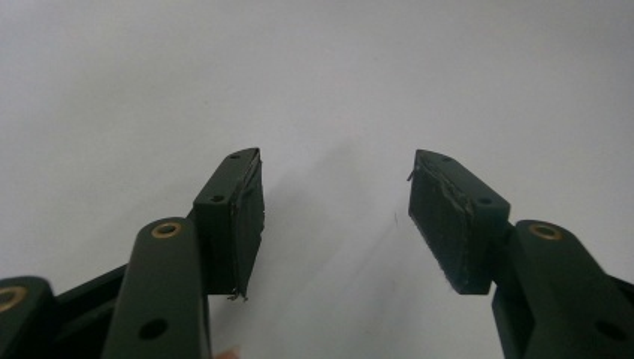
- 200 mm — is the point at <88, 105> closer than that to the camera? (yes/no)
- Yes.
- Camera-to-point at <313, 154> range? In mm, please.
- 137 mm.
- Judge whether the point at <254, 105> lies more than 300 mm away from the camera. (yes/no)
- No.
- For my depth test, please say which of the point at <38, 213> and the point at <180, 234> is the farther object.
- The point at <38, 213>.
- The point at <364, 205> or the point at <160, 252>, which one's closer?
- The point at <160, 252>.
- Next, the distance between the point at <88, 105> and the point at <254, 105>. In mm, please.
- 64 mm.
